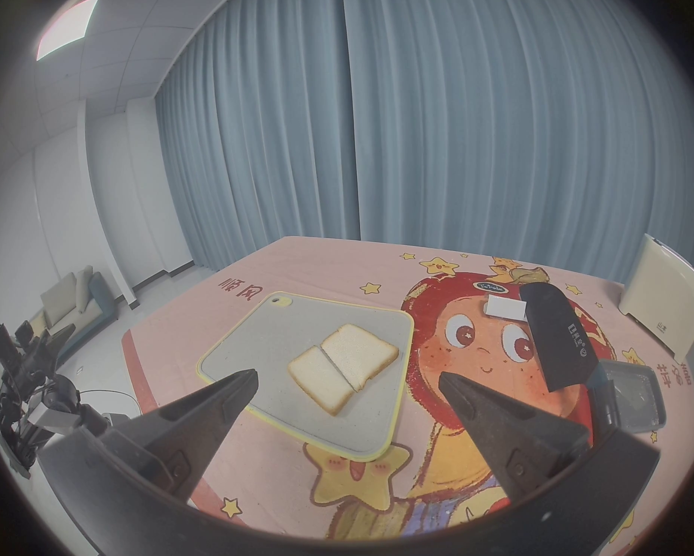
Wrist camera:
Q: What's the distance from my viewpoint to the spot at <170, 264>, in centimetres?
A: 240.3 centimetres
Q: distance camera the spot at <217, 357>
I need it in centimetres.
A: 22.4 centimetres
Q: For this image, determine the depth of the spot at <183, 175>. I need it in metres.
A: 1.768 metres
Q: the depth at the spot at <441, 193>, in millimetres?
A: 795 millimetres
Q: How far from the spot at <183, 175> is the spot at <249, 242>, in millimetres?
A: 1420 millimetres
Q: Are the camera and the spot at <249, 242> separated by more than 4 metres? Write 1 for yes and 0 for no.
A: 0
